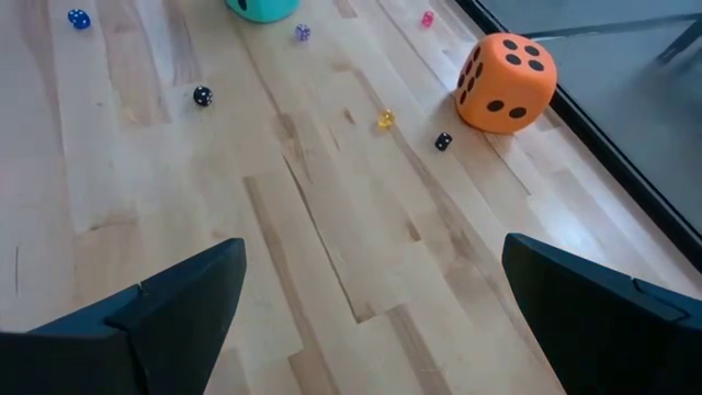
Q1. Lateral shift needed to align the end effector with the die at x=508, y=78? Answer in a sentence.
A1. Compared with the fingertips, the die at x=508, y=78 sits off to the side by 14.8 cm to the right.

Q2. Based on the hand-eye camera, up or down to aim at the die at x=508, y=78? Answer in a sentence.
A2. As shown by the wrist cam, the gripper reaches the die at x=508, y=78 in aim by moving up.

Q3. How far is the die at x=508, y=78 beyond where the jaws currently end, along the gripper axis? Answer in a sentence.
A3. The forward offset of the die at x=508, y=78 from the gripper's fingertips along the approach axis is 27.8 cm.

